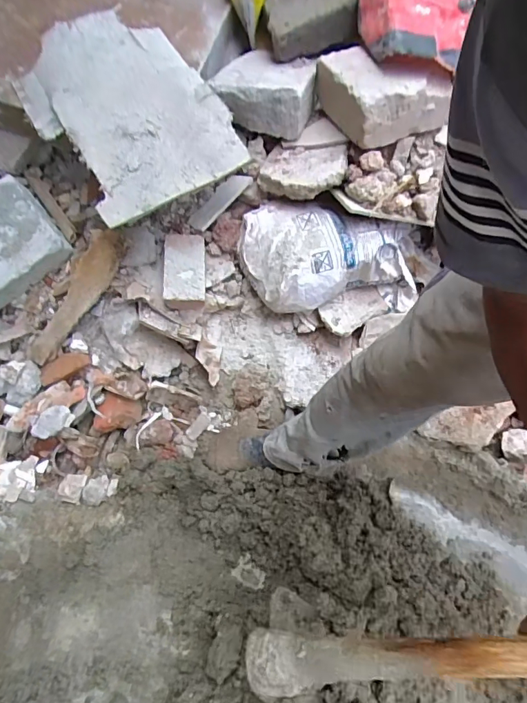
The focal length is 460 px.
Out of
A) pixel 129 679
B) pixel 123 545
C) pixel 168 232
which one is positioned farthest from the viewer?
pixel 168 232

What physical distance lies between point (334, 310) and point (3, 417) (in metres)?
0.725

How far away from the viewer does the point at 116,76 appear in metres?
0.857

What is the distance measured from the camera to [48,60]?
2.766ft

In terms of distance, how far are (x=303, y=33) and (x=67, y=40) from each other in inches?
18.09

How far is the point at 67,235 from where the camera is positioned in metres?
0.975

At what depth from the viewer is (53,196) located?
38.53 inches

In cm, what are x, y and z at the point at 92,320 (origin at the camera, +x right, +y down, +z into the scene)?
(-36.4, -6.6, 96.8)

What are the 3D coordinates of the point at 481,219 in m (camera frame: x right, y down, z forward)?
(0.130, -0.079, 0.272)

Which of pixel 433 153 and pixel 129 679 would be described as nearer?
pixel 129 679

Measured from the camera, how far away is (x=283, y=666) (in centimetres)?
46.7

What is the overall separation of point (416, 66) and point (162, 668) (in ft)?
3.797

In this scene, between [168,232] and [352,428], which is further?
[168,232]

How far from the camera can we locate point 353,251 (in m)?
0.933

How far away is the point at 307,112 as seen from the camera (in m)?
0.921

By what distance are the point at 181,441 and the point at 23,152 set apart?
0.713m

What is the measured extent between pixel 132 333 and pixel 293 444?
1.309ft

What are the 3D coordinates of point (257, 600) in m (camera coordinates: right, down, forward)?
(-0.011, 0.453, 0.835)

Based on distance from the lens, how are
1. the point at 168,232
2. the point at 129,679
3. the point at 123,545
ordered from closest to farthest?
the point at 129,679 < the point at 123,545 < the point at 168,232

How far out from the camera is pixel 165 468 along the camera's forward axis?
35.95 inches

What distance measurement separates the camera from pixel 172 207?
0.999 meters

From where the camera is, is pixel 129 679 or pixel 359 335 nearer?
pixel 129 679

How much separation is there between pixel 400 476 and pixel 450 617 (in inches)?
11.26
